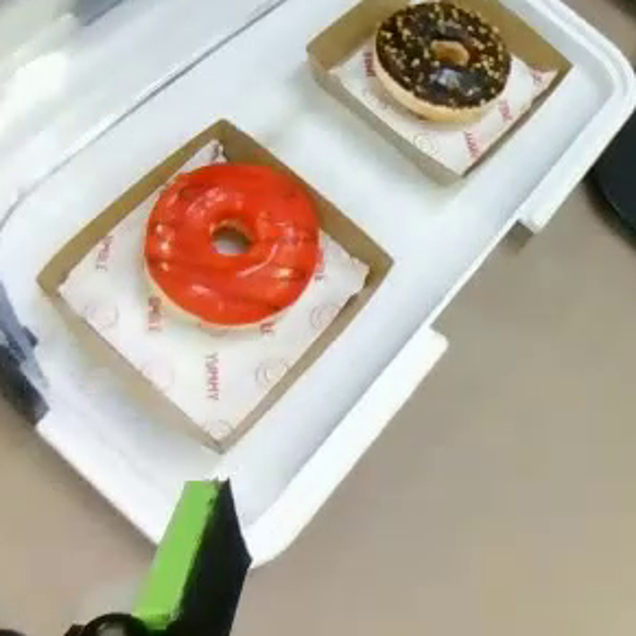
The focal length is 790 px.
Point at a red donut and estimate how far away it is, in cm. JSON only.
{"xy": [252, 204], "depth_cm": 41.4}
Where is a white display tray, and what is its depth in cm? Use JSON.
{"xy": [438, 230], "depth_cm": 48.0}
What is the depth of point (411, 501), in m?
0.42
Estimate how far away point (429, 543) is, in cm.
40.9
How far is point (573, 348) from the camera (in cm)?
48.6
